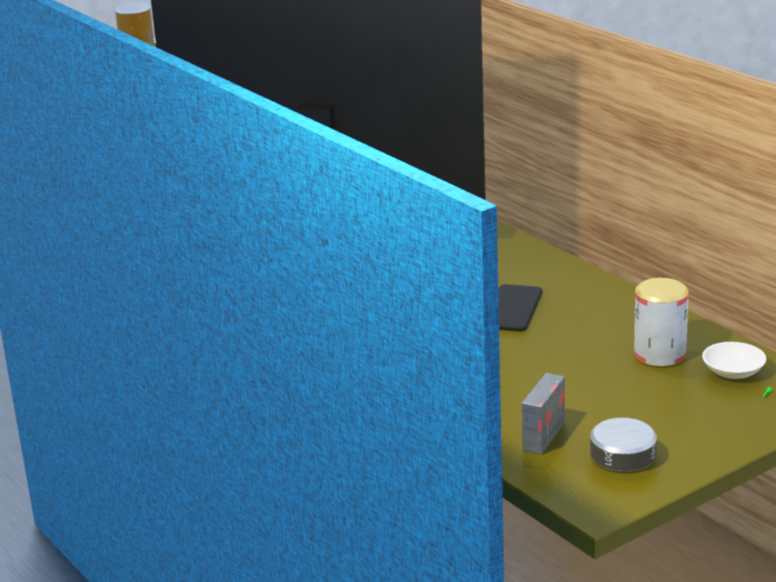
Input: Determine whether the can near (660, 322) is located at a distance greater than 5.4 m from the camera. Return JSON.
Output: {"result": false}
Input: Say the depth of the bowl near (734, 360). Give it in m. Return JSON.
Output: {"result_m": 2.28}
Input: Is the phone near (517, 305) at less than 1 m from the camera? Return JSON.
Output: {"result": false}
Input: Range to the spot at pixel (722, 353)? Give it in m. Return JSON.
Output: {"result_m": 2.29}
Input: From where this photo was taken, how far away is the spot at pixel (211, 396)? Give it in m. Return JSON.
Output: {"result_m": 2.30}
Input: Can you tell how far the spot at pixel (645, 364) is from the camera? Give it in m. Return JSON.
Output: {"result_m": 2.29}
